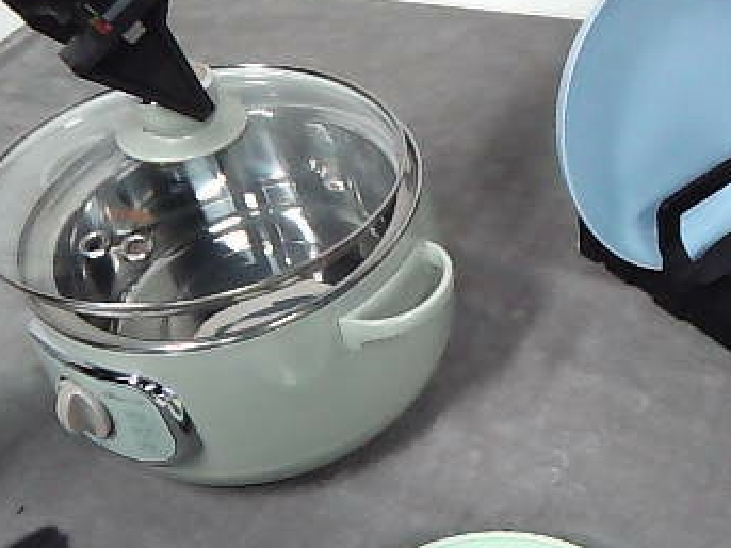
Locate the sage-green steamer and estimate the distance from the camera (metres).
column 293, row 399, 0.510 m

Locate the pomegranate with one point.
no pomegranate visible

